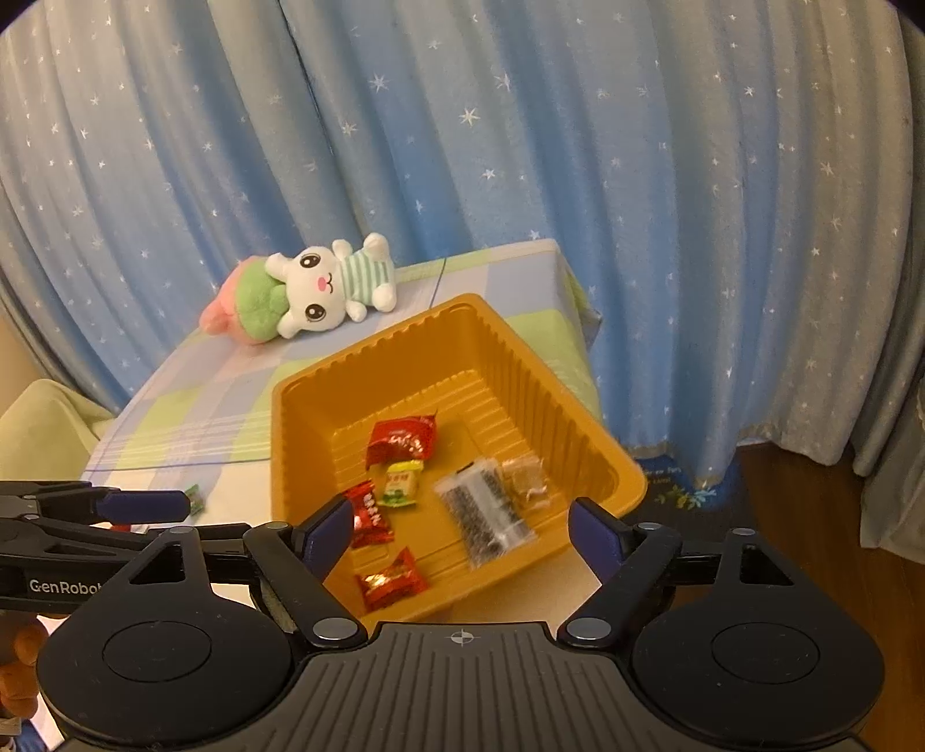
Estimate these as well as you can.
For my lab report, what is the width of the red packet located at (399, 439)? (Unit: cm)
Looks like 3.4 cm.
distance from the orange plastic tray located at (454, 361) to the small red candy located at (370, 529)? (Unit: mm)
It's about 185 mm.
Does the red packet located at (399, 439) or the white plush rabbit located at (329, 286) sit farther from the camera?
Probably the white plush rabbit.
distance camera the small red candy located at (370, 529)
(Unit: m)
0.303 m.
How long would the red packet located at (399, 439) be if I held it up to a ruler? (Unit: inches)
I'd guess 2.2 in.
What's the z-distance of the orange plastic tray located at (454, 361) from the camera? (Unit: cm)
It's 41.9 cm away.
